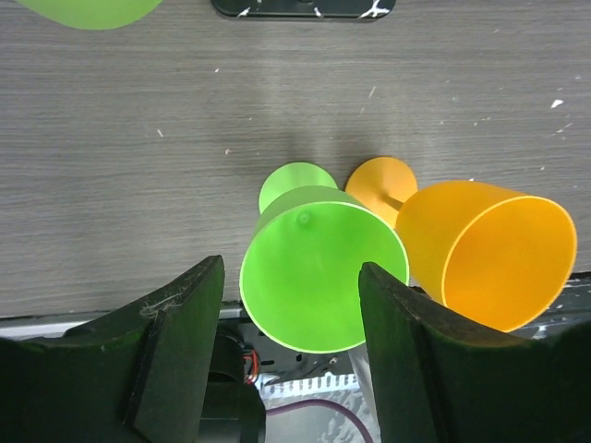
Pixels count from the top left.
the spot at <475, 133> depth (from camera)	34 cm
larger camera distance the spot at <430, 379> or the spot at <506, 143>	The spot at <506, 143>
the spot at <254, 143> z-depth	31 cm
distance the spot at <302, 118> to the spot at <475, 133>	17 cm
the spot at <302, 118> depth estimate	31 cm
